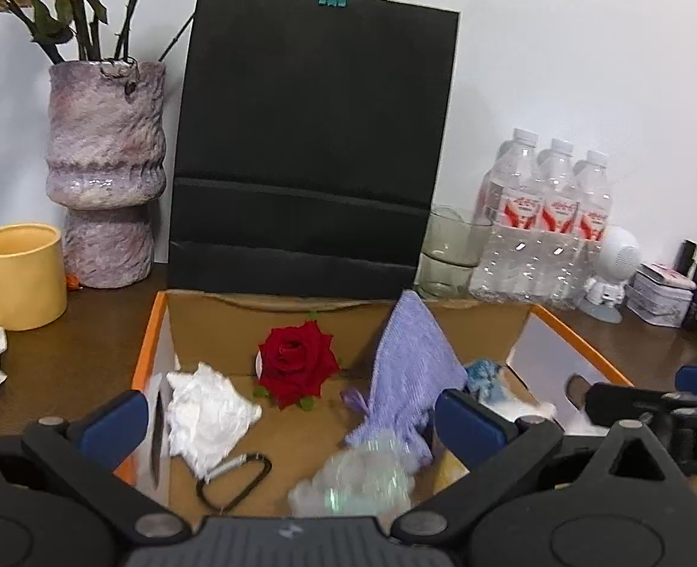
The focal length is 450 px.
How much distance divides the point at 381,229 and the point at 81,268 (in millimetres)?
318

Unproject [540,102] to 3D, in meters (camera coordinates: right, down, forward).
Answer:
(0.264, -0.239, 0.533)

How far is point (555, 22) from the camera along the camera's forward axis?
487mm

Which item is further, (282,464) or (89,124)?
(89,124)

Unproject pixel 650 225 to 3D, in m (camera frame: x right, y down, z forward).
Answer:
(0.519, -0.095, 0.638)

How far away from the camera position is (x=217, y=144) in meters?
0.40

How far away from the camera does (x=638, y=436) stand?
8.3 cm

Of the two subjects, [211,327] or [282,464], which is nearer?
[282,464]

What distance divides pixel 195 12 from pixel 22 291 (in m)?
0.30

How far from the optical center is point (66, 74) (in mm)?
329

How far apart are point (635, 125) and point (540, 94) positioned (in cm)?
18.9

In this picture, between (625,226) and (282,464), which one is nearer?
(282,464)

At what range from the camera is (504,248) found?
1.821 feet

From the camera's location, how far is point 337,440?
0.984 feet

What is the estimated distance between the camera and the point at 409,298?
348 mm

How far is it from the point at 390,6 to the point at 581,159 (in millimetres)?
368

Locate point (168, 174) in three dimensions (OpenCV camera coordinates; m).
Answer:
(-0.204, -0.126, 0.478)

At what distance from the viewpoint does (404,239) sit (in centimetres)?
45.6

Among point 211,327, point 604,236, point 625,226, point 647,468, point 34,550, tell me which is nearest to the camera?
point 34,550

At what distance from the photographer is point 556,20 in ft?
1.60

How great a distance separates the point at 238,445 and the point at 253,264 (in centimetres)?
21.0

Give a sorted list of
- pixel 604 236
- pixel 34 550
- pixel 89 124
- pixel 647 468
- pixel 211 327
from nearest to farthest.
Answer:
1. pixel 34 550
2. pixel 647 468
3. pixel 211 327
4. pixel 89 124
5. pixel 604 236

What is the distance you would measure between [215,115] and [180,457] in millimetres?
298
